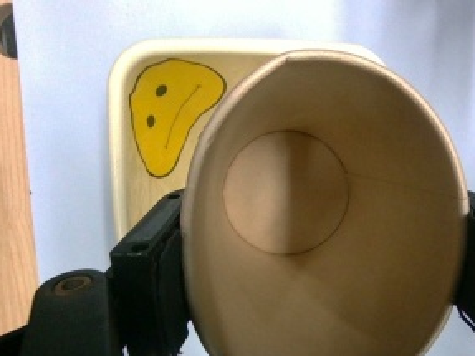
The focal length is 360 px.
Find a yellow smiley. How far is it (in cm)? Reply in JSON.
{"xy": [179, 86], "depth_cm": 22.4}
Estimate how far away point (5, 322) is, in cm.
36.1
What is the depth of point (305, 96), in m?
0.093
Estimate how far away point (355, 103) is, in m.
0.091
